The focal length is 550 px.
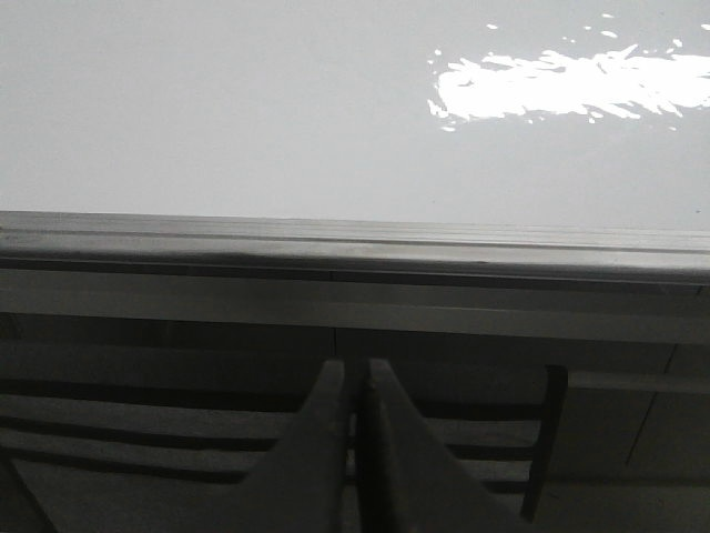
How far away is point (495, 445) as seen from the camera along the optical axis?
0.382m

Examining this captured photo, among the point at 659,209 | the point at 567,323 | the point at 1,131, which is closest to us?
the point at 659,209

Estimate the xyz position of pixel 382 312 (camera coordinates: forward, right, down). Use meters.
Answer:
(0.267, 0.013, 0.033)

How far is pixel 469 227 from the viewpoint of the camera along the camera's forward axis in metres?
0.249

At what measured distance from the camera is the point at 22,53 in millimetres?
290

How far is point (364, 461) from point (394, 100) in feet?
0.656

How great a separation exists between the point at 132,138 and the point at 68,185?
39 millimetres

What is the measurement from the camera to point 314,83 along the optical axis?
0.270 meters

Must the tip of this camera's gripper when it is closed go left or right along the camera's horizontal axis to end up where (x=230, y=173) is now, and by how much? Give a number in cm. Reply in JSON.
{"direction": "left", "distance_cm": 6.1}

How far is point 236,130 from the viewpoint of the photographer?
270 millimetres

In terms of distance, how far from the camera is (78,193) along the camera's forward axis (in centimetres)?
27.2

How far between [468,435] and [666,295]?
18.4cm

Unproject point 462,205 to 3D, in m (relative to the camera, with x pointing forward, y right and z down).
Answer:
(0.252, 0.049, -0.018)

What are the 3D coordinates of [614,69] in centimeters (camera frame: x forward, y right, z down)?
(25.5, 11.9, -8.1)

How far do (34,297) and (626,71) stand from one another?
1.013 ft

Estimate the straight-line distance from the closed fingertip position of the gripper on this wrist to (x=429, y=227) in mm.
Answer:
145

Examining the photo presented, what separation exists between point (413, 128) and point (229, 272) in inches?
4.36

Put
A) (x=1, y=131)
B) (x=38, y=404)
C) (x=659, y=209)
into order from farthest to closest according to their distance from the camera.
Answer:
1. (x=38, y=404)
2. (x=1, y=131)
3. (x=659, y=209)

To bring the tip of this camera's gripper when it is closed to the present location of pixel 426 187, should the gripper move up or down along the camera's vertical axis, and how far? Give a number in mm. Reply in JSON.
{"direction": "up", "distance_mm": 60}

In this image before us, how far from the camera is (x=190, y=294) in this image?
0.887 feet

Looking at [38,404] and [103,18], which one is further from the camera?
[38,404]

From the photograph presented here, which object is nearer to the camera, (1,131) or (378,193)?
(378,193)

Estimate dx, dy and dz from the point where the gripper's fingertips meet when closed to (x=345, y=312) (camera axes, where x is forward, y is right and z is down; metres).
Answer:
(0.152, -0.004, 0.000)

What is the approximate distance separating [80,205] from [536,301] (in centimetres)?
22.3

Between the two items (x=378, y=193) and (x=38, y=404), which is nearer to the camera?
(x=378, y=193)

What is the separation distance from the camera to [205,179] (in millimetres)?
267

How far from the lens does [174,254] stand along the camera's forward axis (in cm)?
25.4
